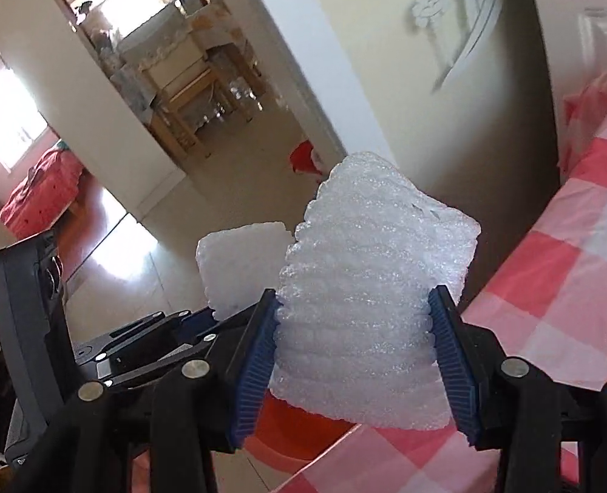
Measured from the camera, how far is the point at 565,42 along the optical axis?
339mm

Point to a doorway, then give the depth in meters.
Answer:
(161, 61), 1.808 meters

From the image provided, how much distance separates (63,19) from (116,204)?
1.528m

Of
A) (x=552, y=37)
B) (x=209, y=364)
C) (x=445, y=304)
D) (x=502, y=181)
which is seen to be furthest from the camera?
(x=502, y=181)

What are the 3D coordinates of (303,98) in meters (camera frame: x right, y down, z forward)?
(-0.003, -0.145, 0.346)

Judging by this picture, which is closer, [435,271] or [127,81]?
[435,271]

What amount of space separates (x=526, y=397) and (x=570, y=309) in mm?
159

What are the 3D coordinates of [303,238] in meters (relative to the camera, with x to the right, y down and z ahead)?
(0.000, -0.003, 0.131)

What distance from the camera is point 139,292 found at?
1678mm

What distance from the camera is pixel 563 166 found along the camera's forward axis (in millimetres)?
456

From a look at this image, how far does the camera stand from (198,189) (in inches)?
79.45

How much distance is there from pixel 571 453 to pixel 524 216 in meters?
0.691

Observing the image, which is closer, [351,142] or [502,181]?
[351,142]

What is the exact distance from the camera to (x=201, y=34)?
78.48 inches

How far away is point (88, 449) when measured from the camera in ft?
0.192

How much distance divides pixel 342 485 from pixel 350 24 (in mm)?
410

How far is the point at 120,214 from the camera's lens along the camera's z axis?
247.3 cm

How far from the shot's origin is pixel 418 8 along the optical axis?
36.6cm
